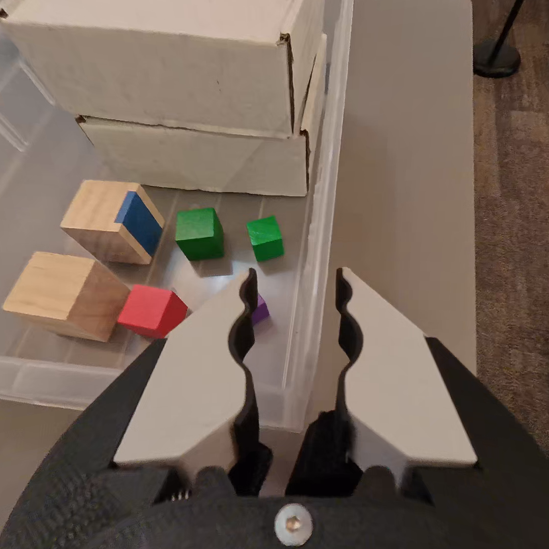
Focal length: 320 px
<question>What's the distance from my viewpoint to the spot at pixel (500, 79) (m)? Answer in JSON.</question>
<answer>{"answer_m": 1.457}</answer>
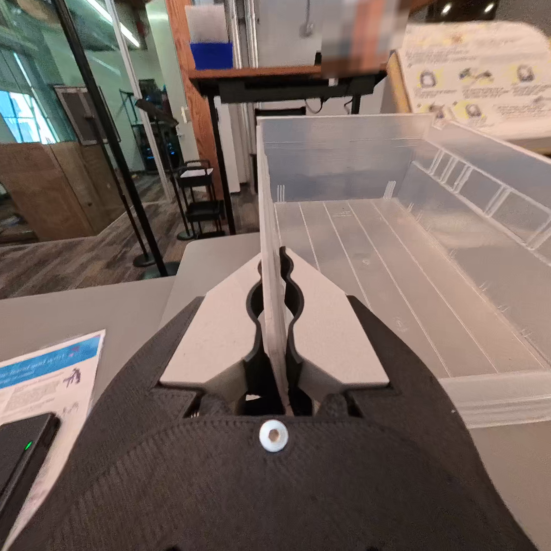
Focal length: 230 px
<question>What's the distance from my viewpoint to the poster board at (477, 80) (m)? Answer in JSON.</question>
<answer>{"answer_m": 0.406}</answer>
